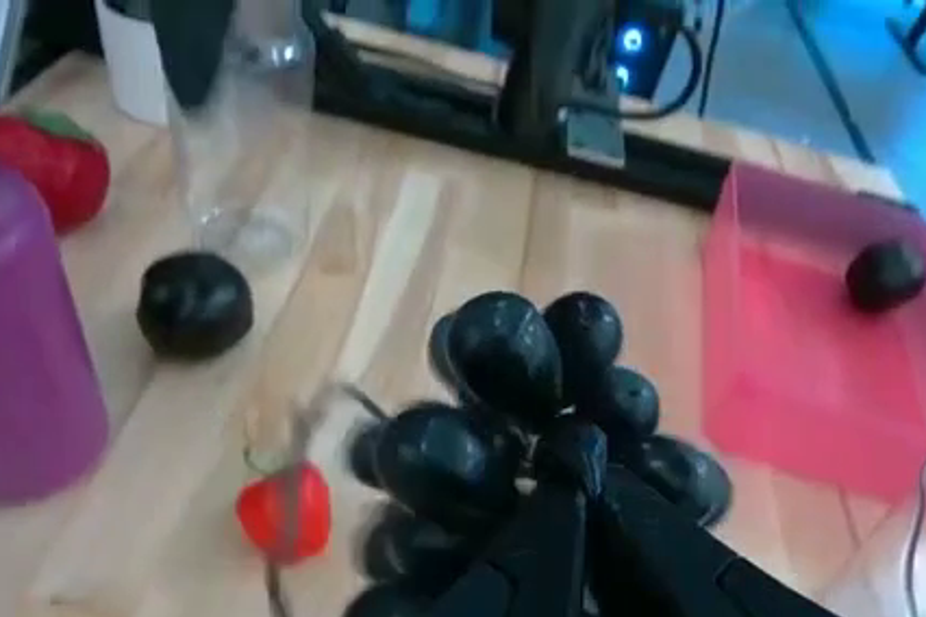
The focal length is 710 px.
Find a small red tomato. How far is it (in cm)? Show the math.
Pixel: (264, 498)
Edges: (244, 530), (329, 504)
Apparent size = sqrt((329 - 244)**2 + (530 - 504)**2) = 89 px
Real size ~ 3.7 cm
Depth = focal length * real size / apparent size = 710 * 3.7 / 89 = 29.5 cm
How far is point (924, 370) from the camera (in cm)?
52.4
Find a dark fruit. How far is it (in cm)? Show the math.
Pixel: (196, 292)
Edges: (195, 253), (195, 359)
Apparent size = 359 - 253 = 106 px
Real size ~ 5.5 cm
Depth = focal length * real size / apparent size = 710 * 5.5 / 106 = 36.8 cm
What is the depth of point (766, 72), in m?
3.404
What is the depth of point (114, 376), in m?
0.360
